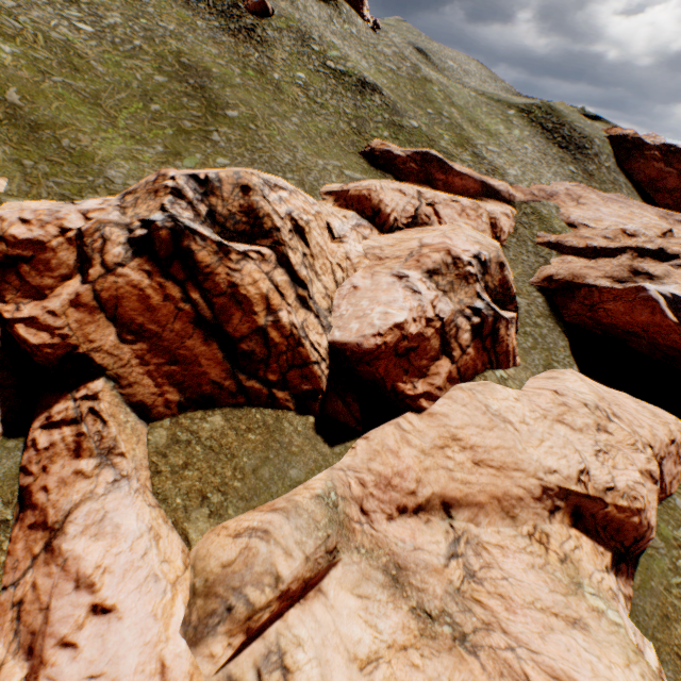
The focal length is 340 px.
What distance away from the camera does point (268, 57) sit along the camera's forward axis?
3912 centimetres

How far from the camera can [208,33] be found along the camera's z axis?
37.9m

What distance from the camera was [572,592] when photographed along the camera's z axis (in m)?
13.9

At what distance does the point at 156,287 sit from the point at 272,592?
12.7 meters

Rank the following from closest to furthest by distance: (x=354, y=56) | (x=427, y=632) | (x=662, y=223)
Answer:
1. (x=427, y=632)
2. (x=662, y=223)
3. (x=354, y=56)

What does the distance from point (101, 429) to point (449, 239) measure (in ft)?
72.5

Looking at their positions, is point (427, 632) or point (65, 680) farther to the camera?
point (427, 632)

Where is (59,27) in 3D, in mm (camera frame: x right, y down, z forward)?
(-23815, -26517, 28812)

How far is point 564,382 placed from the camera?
22953 millimetres

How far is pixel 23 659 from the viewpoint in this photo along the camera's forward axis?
1010cm

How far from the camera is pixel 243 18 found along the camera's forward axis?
40.2m

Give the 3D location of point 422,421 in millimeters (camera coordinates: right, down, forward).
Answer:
(4488, 4430, 18531)

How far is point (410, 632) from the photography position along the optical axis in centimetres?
1222

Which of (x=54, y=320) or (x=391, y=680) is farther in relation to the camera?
(x=54, y=320)

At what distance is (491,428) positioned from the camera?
59.7ft

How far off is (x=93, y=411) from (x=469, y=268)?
68.5 ft

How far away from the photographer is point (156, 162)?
2497cm

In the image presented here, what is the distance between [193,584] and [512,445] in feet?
51.7

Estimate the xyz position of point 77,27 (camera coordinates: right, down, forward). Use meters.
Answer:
(-23.29, -27.71, 30.11)

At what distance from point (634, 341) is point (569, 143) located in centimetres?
4134

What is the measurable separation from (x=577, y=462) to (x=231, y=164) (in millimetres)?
30863

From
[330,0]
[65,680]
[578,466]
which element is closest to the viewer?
[65,680]

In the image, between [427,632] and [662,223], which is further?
[662,223]
